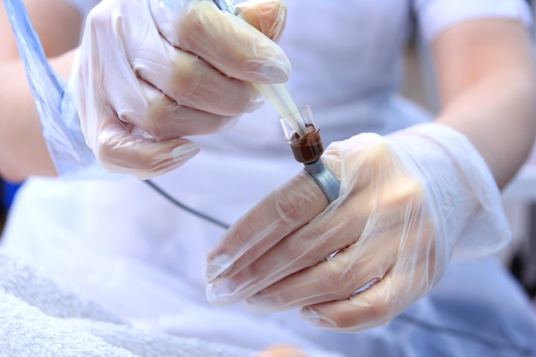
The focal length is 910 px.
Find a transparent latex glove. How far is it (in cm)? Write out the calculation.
Position in the image: (363, 231)
Endpoints: (209, 295), (491, 177)
Size in pixels = sqrt((491 - 209)^2 + (295 - 177)^2) = 306 px
True size ≈ 19.0 cm
Depth = focal length * true size / size in pixels = 910 * 19.0 / 306 = 56.5 cm
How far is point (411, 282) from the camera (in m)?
0.569
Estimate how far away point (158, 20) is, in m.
0.517
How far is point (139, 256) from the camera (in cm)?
77.0
